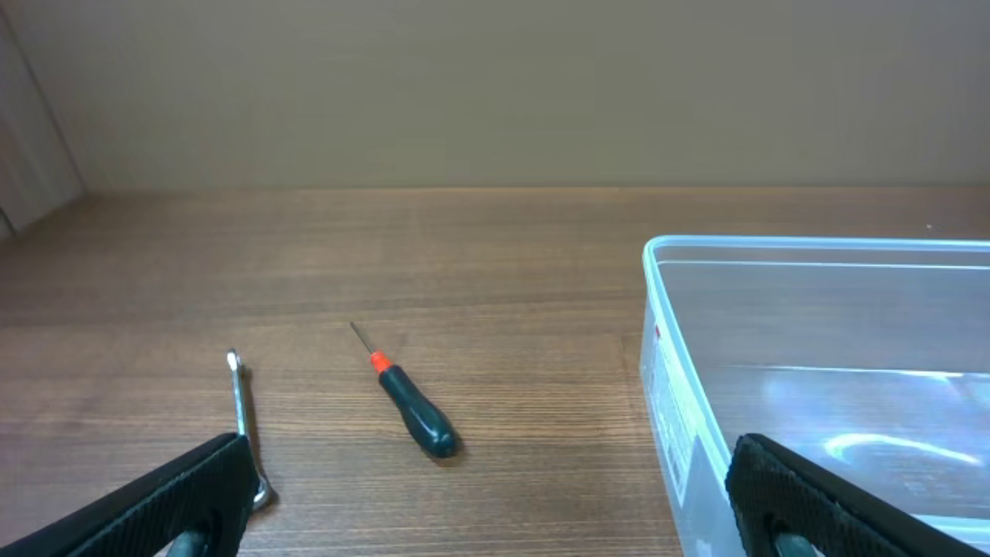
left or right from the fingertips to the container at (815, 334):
right
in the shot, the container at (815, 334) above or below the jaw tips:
above
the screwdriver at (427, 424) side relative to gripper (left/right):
left
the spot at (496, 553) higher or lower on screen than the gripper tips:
lower
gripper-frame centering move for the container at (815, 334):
right by 21 cm / down by 11 cm
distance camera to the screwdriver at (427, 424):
30 cm
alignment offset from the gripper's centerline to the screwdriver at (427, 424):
left by 4 cm / down by 13 cm
